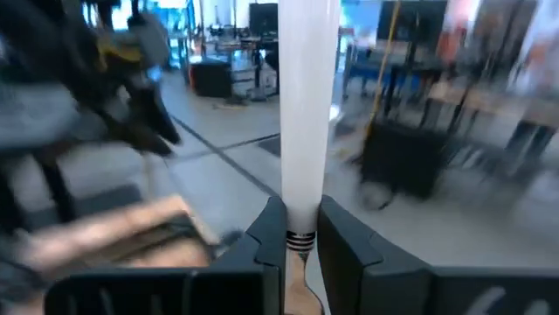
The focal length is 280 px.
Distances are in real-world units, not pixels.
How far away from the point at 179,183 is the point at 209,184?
25.9 cm

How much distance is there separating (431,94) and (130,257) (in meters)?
2.302

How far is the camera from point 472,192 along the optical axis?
2450 millimetres

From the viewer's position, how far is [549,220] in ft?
7.053

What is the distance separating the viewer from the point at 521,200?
2.367 meters

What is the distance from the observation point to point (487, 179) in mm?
2410

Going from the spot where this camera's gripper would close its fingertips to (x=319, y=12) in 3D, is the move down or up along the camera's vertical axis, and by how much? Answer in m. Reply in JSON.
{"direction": "up", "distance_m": 0.055}

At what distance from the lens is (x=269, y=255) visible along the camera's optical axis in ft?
0.206

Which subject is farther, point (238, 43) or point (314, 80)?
point (238, 43)

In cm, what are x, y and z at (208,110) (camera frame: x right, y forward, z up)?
(-102.7, 423.0, 72.9)

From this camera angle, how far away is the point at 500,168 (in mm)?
2361

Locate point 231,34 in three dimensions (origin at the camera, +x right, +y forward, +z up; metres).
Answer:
(-0.792, 4.855, 2.147)

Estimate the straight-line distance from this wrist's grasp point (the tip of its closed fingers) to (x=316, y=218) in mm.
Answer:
9

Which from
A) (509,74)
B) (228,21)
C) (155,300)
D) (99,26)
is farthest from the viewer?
(228,21)

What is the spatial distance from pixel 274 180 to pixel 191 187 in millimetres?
713

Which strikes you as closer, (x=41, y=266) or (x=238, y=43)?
(x=41, y=266)

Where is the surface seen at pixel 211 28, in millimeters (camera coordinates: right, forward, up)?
(-1117, 4827, 2241)

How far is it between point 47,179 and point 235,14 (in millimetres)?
4294

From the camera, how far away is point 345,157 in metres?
2.946

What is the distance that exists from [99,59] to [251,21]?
4858mm

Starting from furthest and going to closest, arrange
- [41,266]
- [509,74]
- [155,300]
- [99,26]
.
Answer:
[509,74] → [41,266] → [99,26] → [155,300]

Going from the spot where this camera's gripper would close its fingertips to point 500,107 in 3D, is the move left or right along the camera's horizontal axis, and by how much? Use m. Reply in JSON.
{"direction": "right", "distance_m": 1.447}

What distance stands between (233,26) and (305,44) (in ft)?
17.372

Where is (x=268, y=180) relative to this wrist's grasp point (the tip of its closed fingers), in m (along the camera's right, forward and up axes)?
(-0.086, 2.413, -0.168)

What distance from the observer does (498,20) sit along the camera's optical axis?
2.668 m

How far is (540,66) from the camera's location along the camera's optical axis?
86.84 inches

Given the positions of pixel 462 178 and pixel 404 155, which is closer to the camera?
pixel 404 155
